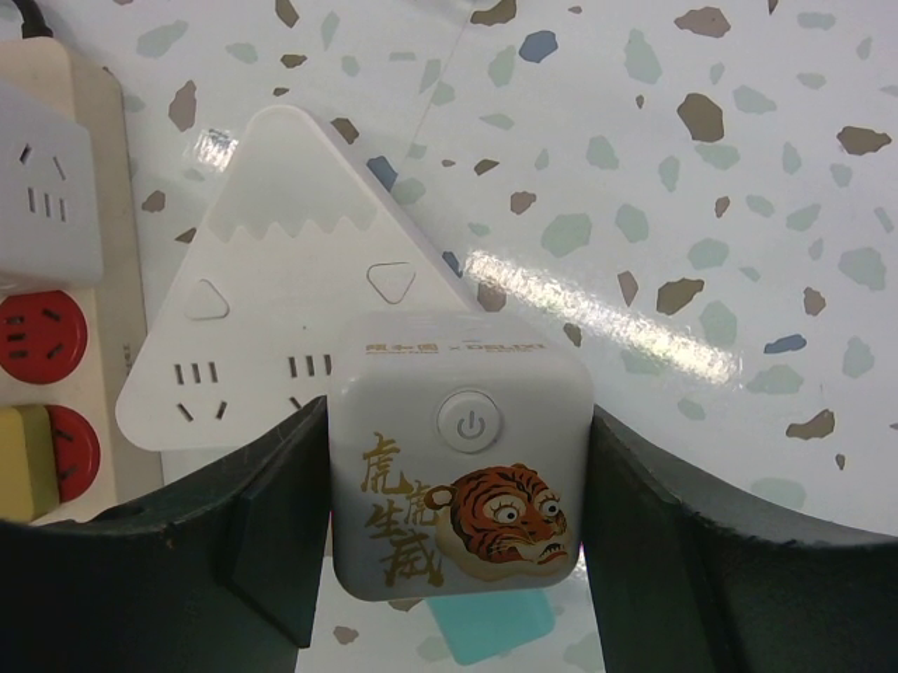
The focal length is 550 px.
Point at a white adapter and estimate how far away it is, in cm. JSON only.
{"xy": [42, 196], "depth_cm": 17.3}
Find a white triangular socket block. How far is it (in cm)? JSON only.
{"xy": [281, 253], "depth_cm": 18.4}
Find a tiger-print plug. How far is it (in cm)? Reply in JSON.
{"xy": [459, 470], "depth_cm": 11.5}
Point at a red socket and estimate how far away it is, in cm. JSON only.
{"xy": [39, 337], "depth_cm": 20.2}
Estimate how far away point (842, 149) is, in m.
0.214
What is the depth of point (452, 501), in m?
0.116
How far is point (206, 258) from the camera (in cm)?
18.6
